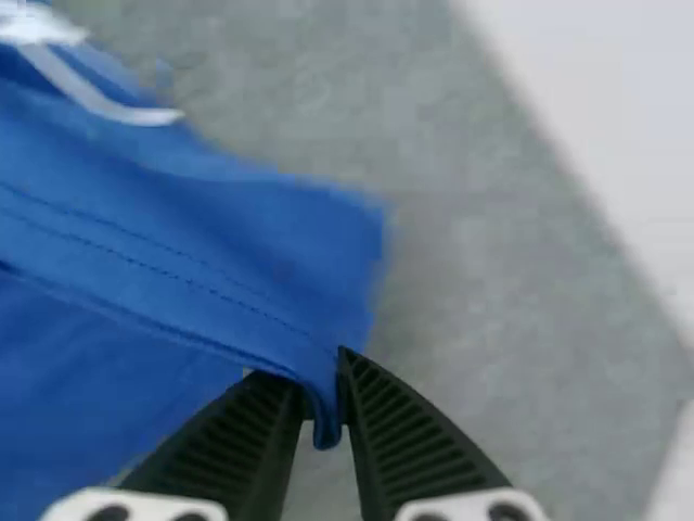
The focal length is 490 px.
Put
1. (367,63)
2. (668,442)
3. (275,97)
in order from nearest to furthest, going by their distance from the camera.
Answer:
(275,97), (367,63), (668,442)

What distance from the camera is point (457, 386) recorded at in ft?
1.103

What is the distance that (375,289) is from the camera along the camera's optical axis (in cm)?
28.5

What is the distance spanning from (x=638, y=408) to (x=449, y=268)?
0.276 m

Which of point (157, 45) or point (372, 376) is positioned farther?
point (157, 45)

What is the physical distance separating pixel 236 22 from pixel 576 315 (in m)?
0.332

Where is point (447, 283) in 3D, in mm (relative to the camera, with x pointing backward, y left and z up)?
(-328, -60, -15)

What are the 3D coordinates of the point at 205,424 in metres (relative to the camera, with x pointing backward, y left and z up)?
(-0.093, 0.029, -0.031)

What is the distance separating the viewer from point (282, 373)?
0.114m

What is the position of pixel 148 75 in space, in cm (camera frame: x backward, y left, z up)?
(-22.5, 9.6, 8.5)

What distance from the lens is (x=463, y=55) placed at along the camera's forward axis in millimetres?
332

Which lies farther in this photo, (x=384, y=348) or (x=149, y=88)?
(x=384, y=348)

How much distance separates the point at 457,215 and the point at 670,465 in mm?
349

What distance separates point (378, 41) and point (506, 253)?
0.171 meters

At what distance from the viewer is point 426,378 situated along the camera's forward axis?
1.053 feet

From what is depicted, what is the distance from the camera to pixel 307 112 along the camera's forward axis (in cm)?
26.9

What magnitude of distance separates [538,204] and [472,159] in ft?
0.250

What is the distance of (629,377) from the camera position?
452 millimetres

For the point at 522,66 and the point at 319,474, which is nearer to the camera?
the point at 319,474

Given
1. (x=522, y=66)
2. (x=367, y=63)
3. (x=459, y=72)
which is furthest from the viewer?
(x=522, y=66)

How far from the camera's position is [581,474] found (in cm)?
41.7

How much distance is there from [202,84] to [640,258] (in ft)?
1.354

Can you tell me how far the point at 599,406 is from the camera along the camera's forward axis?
0.427 meters
